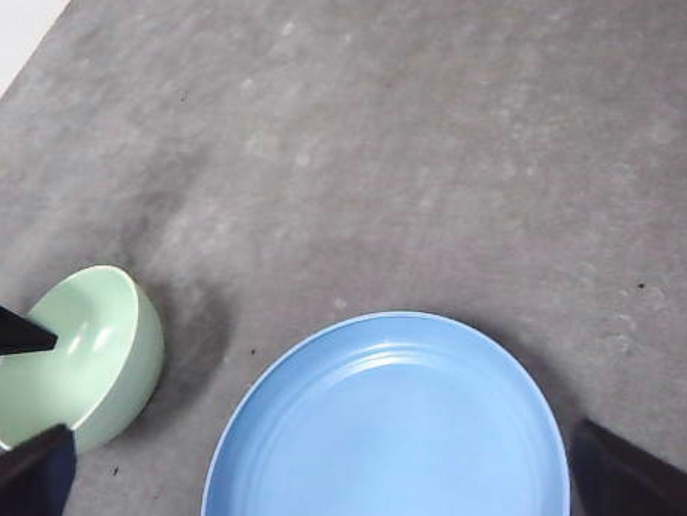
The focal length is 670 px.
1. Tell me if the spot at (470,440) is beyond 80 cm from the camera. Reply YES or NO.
NO
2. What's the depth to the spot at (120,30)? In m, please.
Approximately 0.798 m.
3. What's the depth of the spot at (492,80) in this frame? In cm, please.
I'd say 49.0 cm.
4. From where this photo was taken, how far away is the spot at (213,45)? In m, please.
Maybe 0.687 m.
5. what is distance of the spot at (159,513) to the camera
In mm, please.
Close to 411 mm.
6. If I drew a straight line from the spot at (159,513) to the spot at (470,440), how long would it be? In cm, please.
Roughly 19.9 cm in a straight line.
